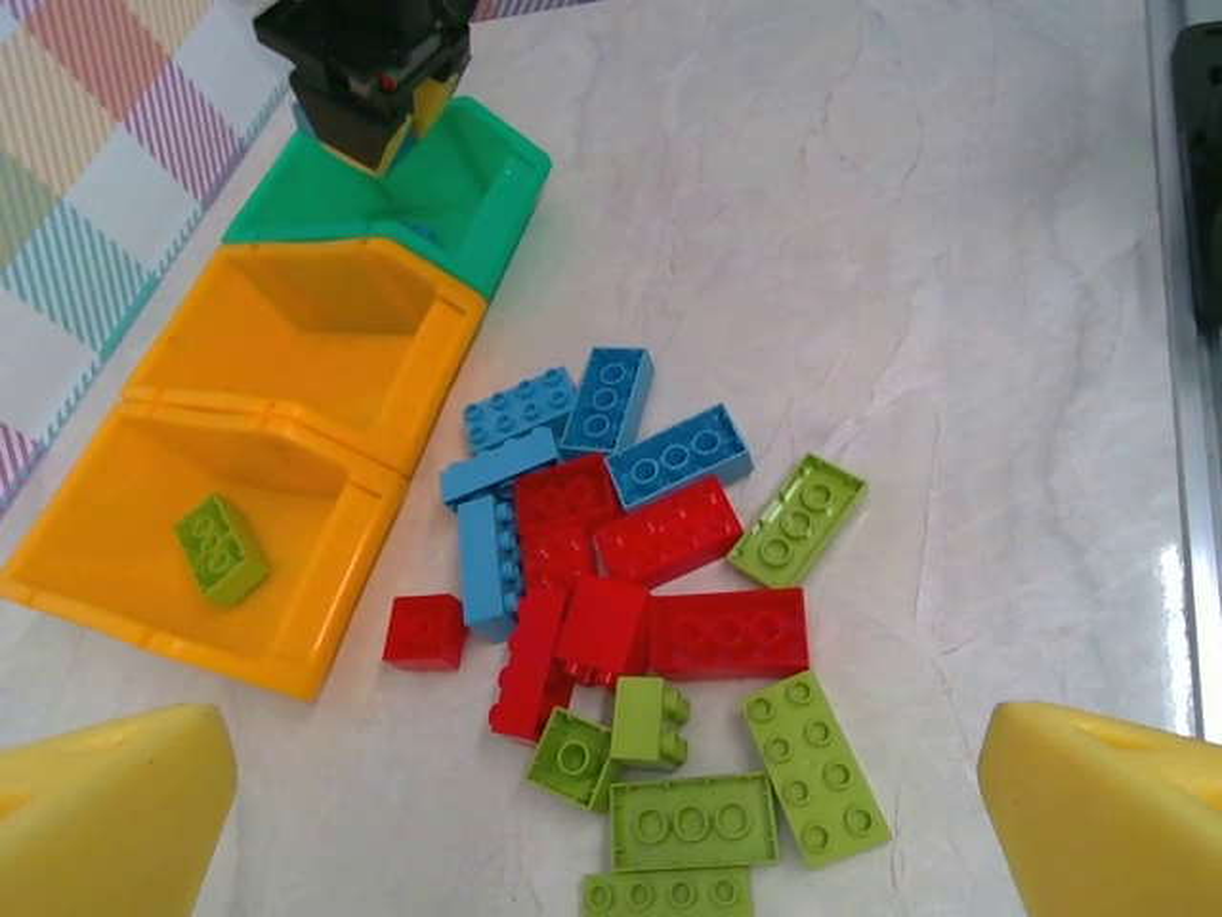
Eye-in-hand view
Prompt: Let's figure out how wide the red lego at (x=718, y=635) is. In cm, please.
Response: 3

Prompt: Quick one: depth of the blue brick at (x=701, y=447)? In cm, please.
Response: 36

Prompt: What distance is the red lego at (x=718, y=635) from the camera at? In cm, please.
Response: 31

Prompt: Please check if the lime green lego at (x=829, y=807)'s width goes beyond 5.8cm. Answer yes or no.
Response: No

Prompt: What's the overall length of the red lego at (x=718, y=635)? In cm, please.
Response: 6

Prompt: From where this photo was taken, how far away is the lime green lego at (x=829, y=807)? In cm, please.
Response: 27

